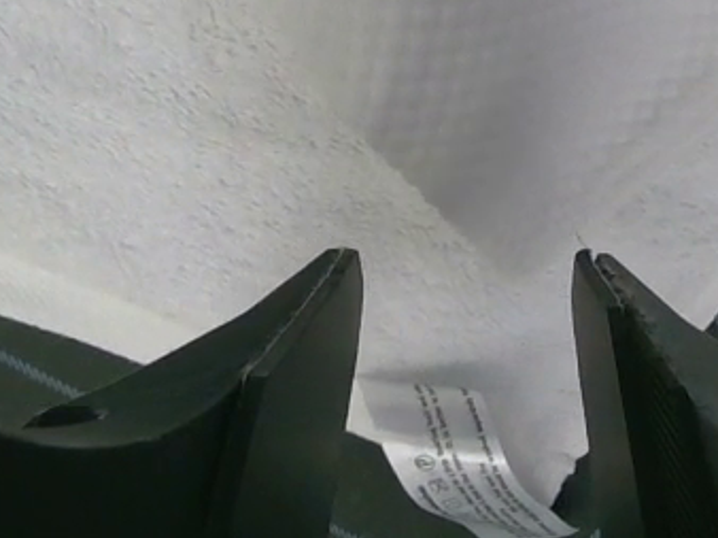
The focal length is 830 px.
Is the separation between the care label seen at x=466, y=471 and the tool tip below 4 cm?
No

